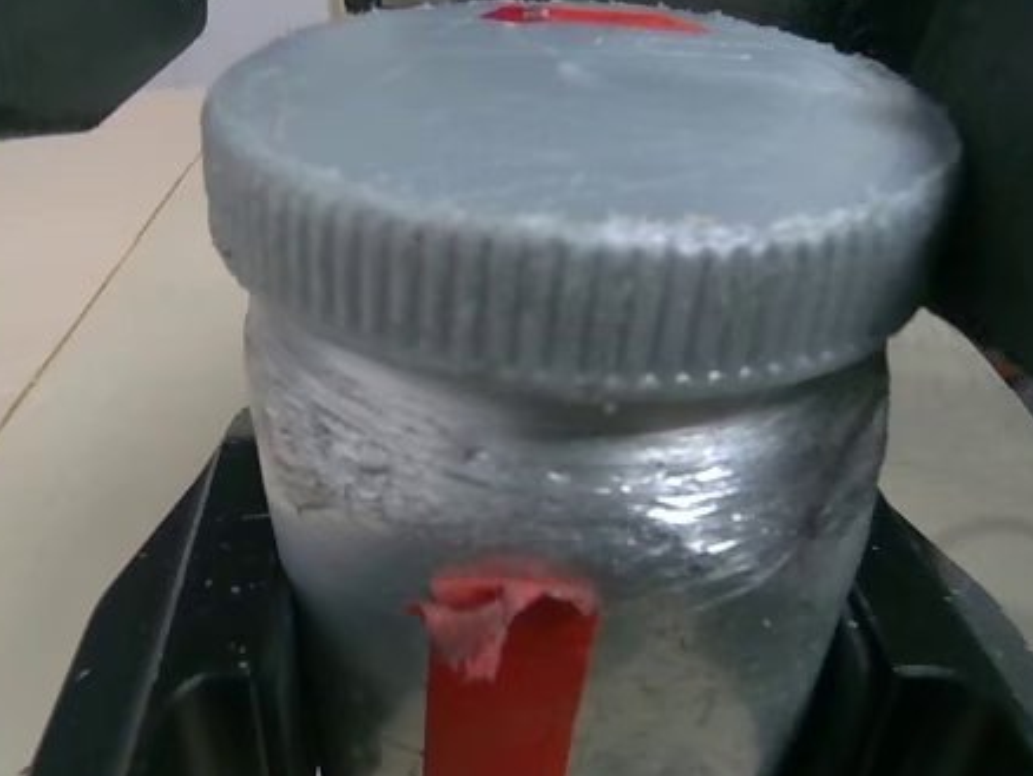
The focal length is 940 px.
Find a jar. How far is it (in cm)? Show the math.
Position in the image: (586, 699)
Opposite edges: (260, 454), (880, 454)
Apparent span = 880 - 260 = 620 px
True span: about 4.0 cm
Distance = focal length * true span / apparent span = 940 * 4.0 / 620 = 6.1 cm
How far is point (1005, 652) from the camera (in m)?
0.060
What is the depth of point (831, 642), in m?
0.064
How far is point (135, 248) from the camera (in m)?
0.470
